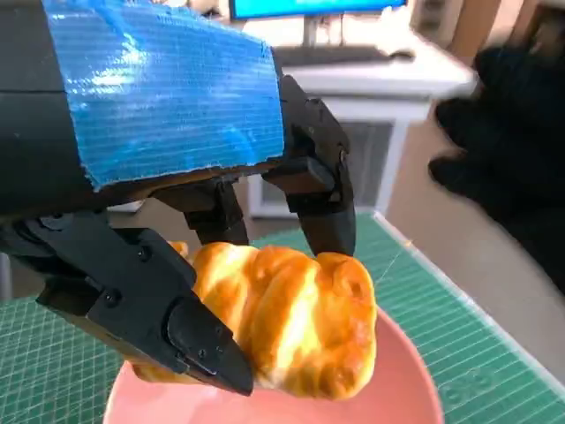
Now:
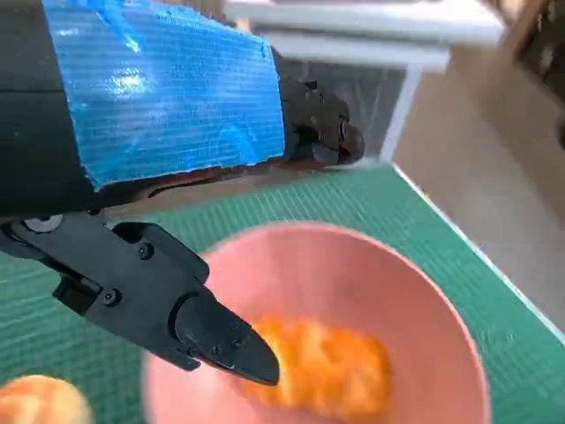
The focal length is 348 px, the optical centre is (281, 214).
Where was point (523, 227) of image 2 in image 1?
[533, 272]
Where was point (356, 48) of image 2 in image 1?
[345, 105]
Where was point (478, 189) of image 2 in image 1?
[482, 234]
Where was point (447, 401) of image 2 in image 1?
out of view
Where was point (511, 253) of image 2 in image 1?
[523, 299]
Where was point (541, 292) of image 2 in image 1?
[560, 341]
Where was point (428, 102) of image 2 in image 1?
[426, 153]
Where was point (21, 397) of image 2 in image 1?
out of view
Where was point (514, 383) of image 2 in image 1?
out of view
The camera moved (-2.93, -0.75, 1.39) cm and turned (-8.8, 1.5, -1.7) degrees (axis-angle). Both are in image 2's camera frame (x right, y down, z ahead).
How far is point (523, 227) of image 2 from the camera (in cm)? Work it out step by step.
Match in image 1: (533, 272)
Lens distortion: small
Without the rotation = (533, 272) rotated by (8.8, -1.5, 1.7) degrees = (515, 225)
Parallax in x = 515 − 523 = -8 px, too small to triangulate
Depth by eye ≈ 144.8 cm
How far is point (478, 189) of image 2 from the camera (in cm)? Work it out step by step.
Match in image 1: (482, 234)
Lens distortion: small
Without the rotation = (482, 234) rotated by (8.8, -1.5, 1.7) degrees = (470, 186)
Parallax in x = 470 − 478 = -8 px, too small to triangulate
Depth by eye ≈ 160.9 cm
